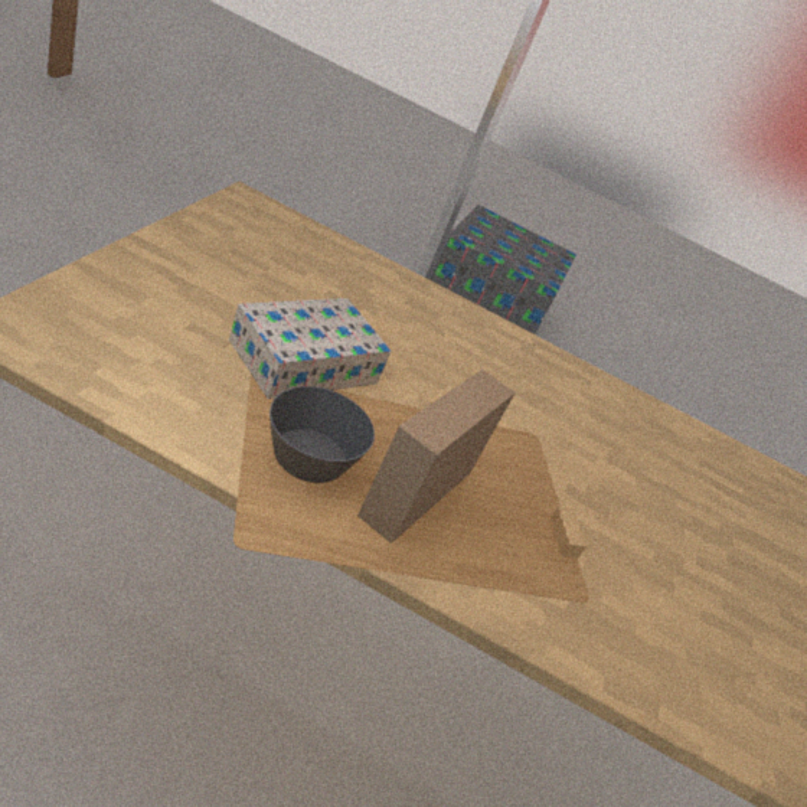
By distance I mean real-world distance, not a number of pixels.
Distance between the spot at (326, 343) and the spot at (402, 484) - 33.5 cm
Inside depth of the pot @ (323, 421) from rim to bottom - 6.8 cm
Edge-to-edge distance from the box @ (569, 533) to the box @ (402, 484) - 14.6 cm
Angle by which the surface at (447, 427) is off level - 0°
